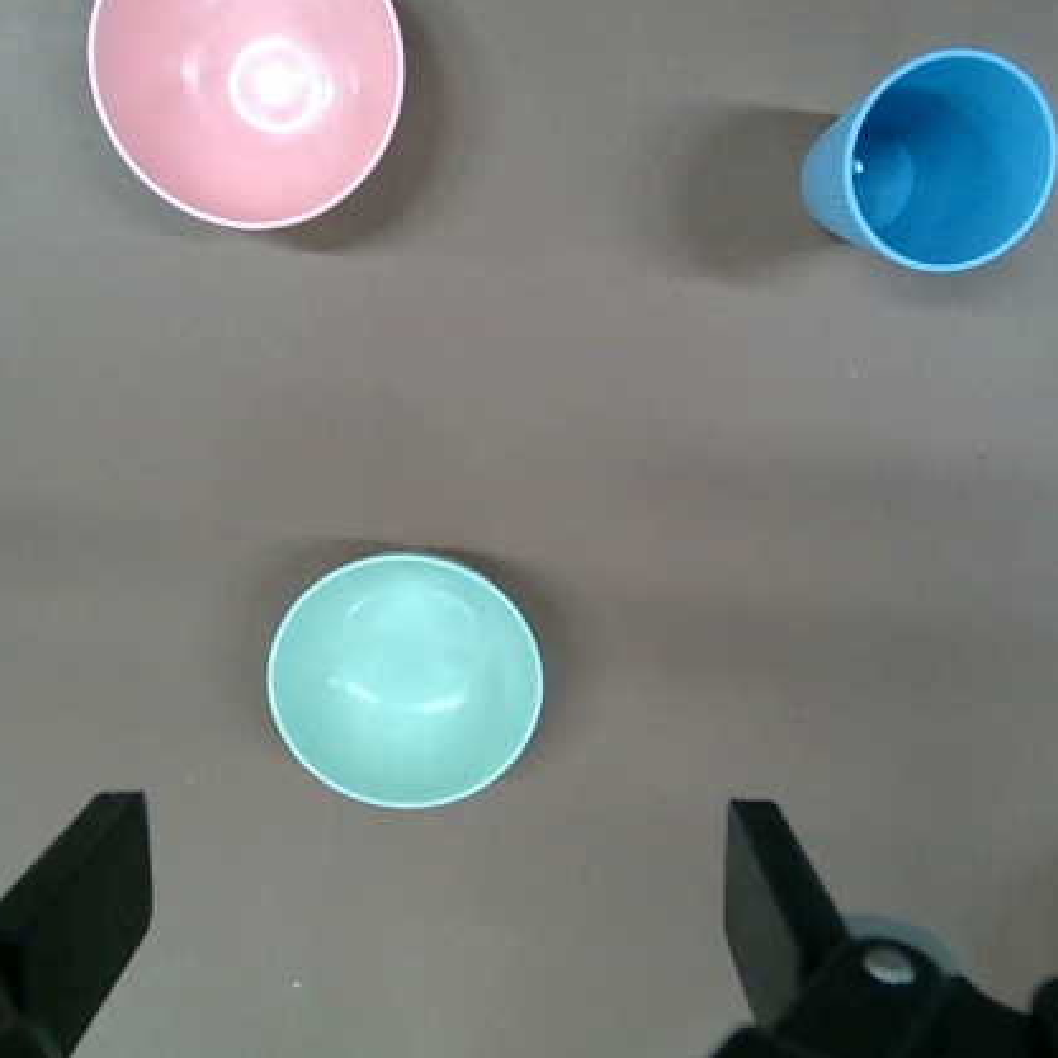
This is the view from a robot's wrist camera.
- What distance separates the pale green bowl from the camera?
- 53.0cm
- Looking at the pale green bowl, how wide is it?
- 13.9cm
